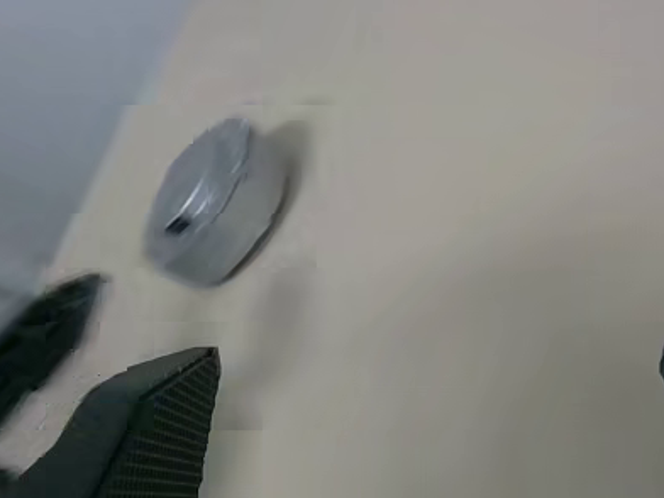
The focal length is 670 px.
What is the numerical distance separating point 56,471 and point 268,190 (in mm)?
280

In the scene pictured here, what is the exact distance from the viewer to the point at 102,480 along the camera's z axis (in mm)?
62

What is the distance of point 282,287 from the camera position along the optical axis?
30.3 centimetres

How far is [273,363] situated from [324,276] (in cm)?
4.2

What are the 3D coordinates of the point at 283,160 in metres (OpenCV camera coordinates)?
(-0.025, -0.047, 0.361)

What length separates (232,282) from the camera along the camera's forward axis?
0.34 m

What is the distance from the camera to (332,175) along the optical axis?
316mm

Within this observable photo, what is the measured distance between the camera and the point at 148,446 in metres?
0.07

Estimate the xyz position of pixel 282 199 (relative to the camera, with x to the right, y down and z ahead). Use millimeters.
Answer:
(-25, -25, 342)

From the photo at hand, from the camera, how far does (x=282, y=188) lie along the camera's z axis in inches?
13.48

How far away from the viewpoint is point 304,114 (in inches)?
14.54

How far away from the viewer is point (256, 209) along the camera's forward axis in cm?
33.6

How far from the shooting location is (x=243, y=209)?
335 mm

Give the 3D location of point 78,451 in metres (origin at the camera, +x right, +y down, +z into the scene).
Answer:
(-0.025, 0.020, 0.066)
